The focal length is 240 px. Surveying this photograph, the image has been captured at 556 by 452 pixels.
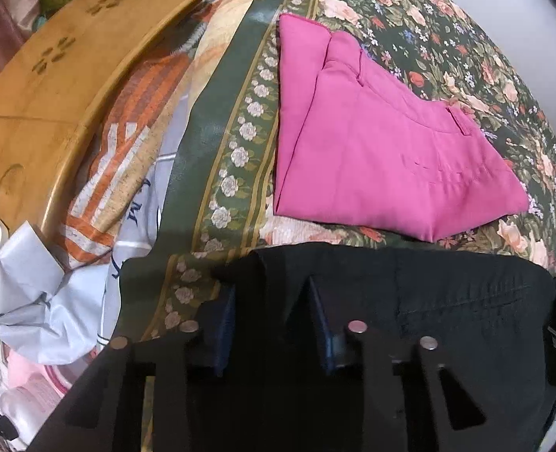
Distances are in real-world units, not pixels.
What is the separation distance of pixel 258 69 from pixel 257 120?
48 millimetres

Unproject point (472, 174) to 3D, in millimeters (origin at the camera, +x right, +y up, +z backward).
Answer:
(186, 48, -170)

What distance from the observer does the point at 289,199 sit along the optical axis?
0.138 metres

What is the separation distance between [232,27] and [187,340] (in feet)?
0.784

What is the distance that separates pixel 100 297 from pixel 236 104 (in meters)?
0.208

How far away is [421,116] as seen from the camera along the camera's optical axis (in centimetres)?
19.3

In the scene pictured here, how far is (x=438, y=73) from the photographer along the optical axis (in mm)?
242

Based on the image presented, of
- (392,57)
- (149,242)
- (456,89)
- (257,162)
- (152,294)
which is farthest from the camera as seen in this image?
(456,89)

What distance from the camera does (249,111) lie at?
141 millimetres

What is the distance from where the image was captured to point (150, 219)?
0.160 meters

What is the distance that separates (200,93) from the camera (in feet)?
0.463

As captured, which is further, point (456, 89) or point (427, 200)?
point (456, 89)

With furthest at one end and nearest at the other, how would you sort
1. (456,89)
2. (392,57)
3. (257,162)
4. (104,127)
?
(456,89), (392,57), (104,127), (257,162)

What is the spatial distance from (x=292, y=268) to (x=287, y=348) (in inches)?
1.52

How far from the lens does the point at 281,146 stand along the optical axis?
141 mm

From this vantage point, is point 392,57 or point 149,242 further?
point 392,57

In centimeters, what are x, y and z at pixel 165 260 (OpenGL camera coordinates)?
(-5.4, -1.7, -10.6)

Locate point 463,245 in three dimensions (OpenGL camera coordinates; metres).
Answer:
(0.152, -0.017, -0.155)

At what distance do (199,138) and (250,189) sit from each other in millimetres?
45

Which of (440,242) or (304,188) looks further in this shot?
(440,242)

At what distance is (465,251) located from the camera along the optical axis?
0.488ft

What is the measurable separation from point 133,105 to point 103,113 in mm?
35

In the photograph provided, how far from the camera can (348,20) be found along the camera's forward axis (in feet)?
0.606
